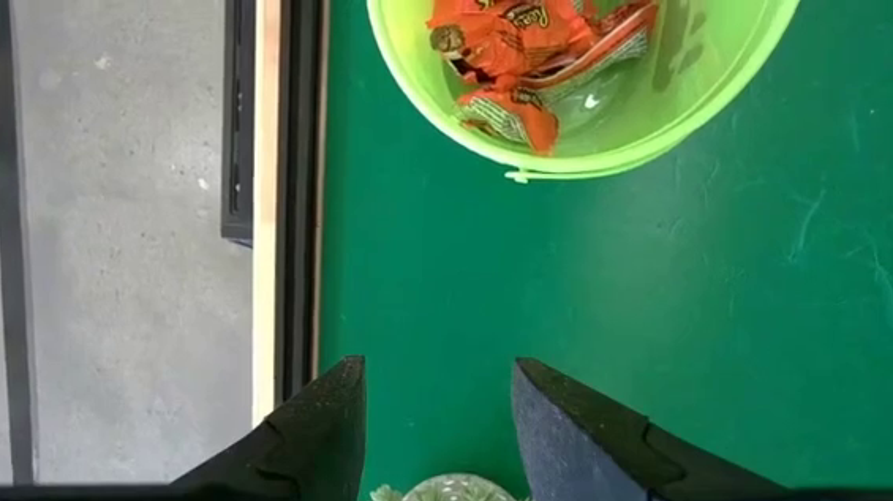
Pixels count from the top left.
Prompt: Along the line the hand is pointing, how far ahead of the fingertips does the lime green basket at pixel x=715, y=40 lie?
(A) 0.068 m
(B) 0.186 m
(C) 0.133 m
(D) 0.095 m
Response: C

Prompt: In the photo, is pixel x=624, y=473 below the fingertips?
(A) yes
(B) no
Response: A

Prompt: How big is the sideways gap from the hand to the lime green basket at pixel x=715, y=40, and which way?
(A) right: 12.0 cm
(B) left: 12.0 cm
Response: A

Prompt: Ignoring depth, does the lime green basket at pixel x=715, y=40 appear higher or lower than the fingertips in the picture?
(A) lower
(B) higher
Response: B

